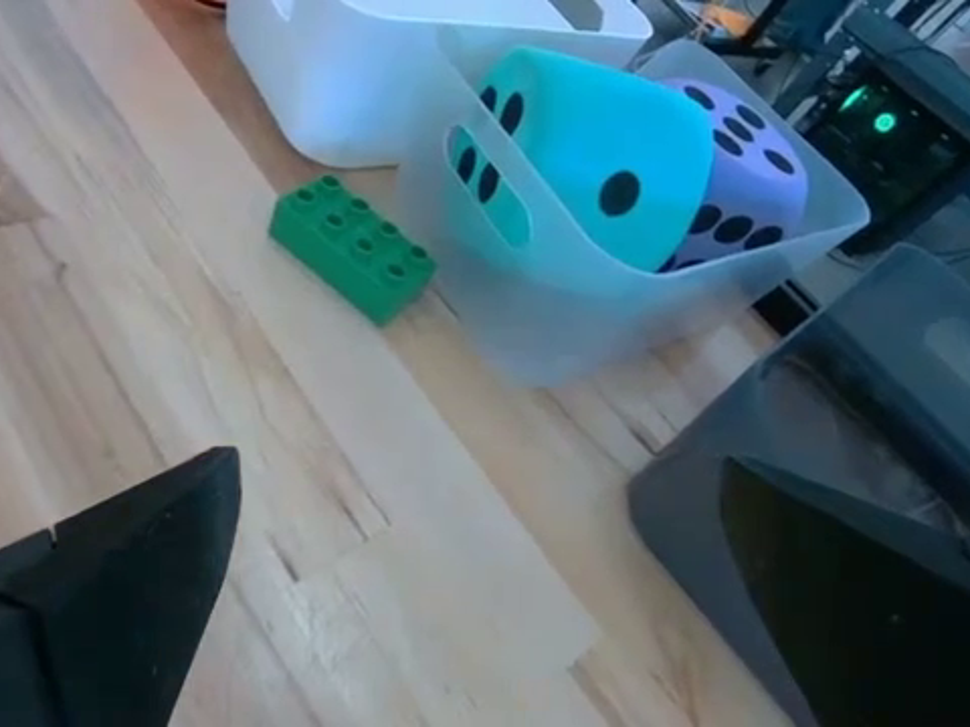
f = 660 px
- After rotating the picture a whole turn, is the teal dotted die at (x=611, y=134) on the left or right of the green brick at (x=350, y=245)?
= right
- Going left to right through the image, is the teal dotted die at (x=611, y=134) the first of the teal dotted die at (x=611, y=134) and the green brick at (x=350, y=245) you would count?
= no
